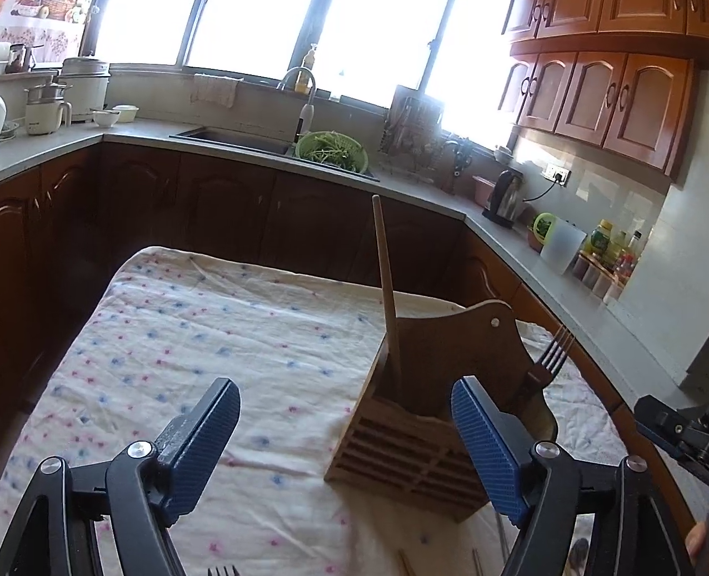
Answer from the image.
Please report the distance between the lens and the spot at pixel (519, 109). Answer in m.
The depth is 1.390 metres.
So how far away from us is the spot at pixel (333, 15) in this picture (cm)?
142.7 centimetres.
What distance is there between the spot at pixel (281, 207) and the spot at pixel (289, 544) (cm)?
112.4 centimetres or so.
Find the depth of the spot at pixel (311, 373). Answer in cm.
Close to 38.2 centimetres.
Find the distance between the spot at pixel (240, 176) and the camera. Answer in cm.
It's 111.8 centimetres away.
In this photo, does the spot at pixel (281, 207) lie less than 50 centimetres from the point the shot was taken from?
Nope.
